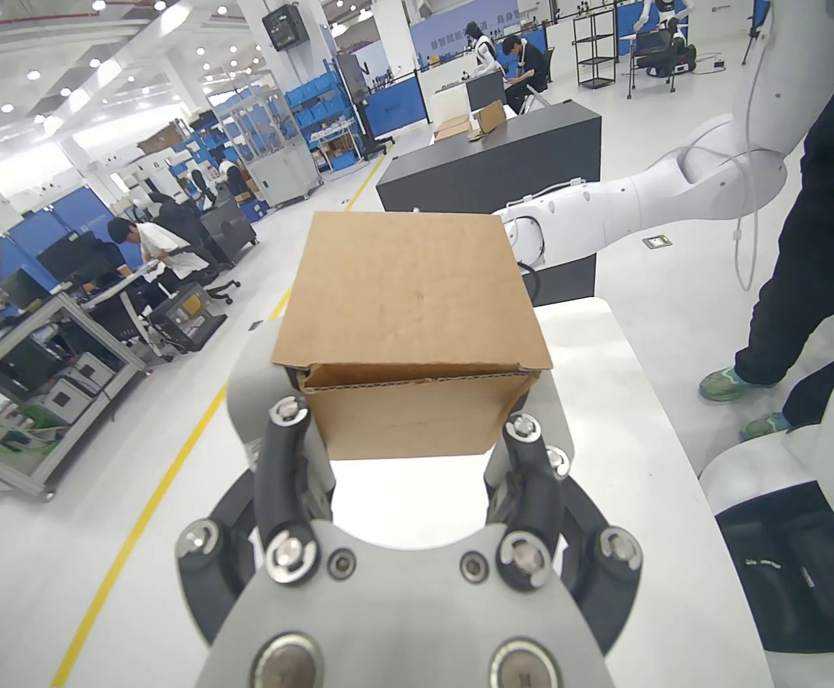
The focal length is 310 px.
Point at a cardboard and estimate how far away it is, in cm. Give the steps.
Pixel: (412, 340)
Endpoints: (279, 335), (541, 335)
Size in pixels = 541 - 279 = 262 px
True size ~ 8.3 cm
Depth = focal length * true size / size in pixels = 310 * 8.3 / 262 = 9.8 cm
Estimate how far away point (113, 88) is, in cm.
520.1
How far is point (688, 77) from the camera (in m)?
3.878
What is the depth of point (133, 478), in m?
1.785
